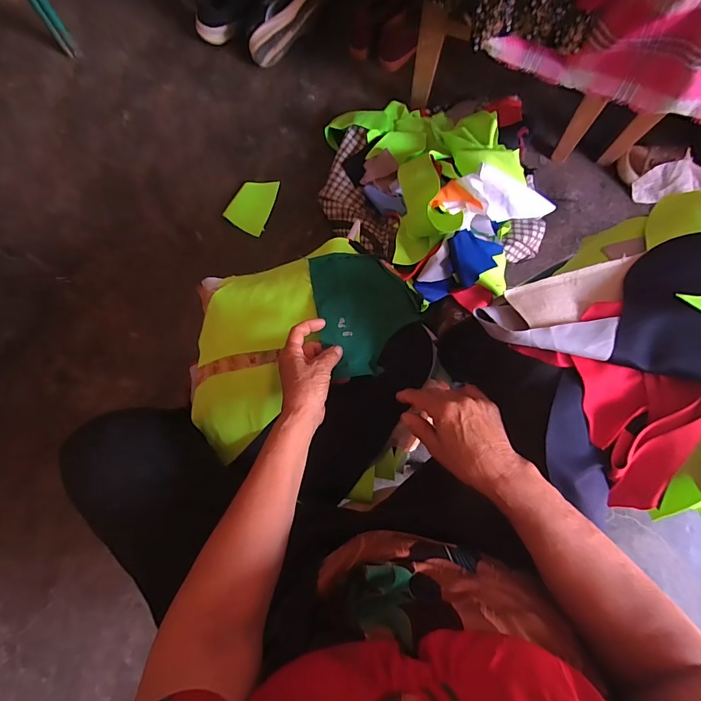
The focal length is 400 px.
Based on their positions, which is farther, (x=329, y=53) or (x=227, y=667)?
(x=329, y=53)

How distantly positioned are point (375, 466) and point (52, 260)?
91.2cm

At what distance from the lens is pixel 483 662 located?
243 mm

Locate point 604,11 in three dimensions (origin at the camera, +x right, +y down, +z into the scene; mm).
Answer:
(385, -514, 604)

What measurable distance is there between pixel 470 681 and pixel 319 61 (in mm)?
1227

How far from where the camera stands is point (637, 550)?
800 mm

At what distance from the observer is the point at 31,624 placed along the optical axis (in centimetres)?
80.5

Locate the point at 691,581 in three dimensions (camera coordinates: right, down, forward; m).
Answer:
(0.673, 0.456, 0.786)

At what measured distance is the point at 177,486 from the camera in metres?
0.459

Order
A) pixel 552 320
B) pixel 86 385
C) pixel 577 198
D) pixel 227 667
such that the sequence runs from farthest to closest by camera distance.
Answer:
1. pixel 577 198
2. pixel 86 385
3. pixel 552 320
4. pixel 227 667

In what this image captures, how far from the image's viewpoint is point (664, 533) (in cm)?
80.7

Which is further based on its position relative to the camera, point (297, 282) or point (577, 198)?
point (577, 198)

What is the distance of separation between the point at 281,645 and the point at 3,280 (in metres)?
0.973

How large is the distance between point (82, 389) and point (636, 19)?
1.196 meters

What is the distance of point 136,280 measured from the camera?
91.2 centimetres

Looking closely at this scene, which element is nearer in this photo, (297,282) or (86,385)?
(297,282)

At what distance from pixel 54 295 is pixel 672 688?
1.158m

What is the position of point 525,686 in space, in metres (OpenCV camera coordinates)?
(0.100, 0.193, 0.228)

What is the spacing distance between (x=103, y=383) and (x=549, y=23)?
42.39 inches

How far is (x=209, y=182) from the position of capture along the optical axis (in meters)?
0.949

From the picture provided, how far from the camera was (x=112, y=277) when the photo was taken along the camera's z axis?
36.24 inches

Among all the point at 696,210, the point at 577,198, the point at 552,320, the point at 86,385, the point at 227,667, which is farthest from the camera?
the point at 577,198

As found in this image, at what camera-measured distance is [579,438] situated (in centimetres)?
39.4
